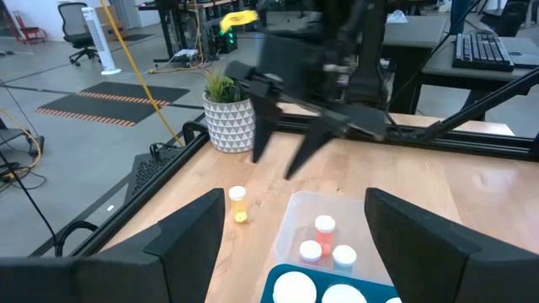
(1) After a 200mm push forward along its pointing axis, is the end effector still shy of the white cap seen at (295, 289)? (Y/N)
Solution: N
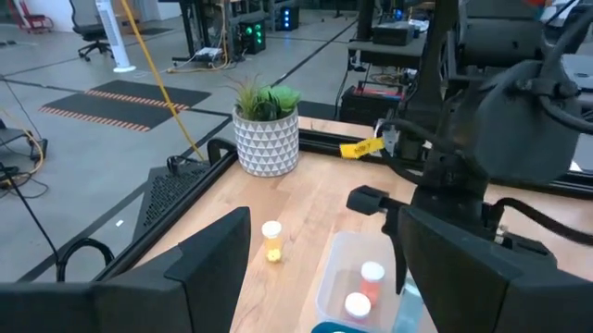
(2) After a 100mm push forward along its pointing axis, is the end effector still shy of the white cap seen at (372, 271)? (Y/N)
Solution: Y
